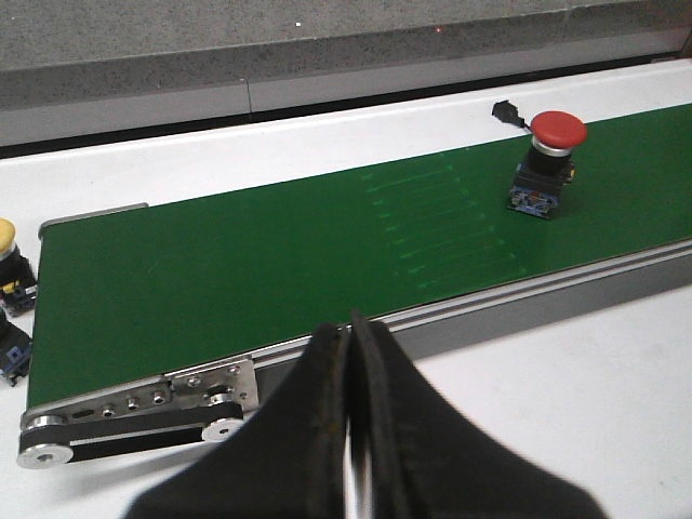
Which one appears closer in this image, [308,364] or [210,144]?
[308,364]

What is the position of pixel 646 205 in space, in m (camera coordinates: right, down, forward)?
(0.237, -0.023, 0.424)

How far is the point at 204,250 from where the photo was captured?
1.263ft

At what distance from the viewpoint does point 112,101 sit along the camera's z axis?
545 millimetres

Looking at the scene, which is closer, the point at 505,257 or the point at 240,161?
the point at 505,257

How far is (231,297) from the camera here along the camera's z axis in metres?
0.358

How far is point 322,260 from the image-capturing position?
0.382 metres

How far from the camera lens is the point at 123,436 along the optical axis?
30.7 centimetres

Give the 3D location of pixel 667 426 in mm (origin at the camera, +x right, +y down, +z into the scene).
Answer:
(225, 134, 375)

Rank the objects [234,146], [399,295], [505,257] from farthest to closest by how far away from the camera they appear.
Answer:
[234,146] > [505,257] > [399,295]

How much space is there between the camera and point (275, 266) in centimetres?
37.7

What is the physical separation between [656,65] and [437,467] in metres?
0.797

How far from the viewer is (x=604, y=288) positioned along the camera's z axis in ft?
1.376

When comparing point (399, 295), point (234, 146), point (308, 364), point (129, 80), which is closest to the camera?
point (308, 364)

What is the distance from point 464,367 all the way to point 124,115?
424mm

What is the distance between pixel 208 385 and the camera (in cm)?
33.4

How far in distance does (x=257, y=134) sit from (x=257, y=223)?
21.4 centimetres

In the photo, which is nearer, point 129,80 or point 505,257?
point 505,257

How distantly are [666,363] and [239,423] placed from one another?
12.64 inches

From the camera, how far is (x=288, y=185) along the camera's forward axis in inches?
17.07

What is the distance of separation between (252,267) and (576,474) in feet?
0.846

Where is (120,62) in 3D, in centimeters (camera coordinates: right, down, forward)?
(-21.8, -16.7, 51.4)

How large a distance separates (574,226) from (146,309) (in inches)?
12.45
